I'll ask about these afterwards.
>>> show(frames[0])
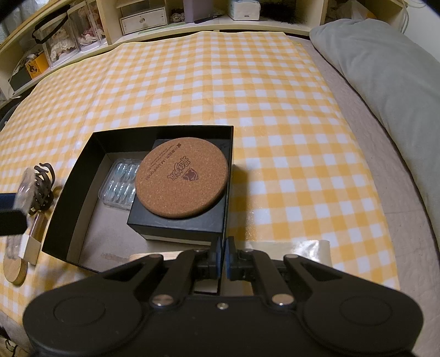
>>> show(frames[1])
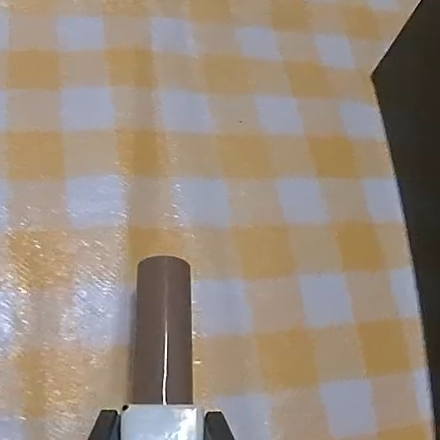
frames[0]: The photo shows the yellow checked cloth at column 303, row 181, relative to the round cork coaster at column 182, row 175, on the right.
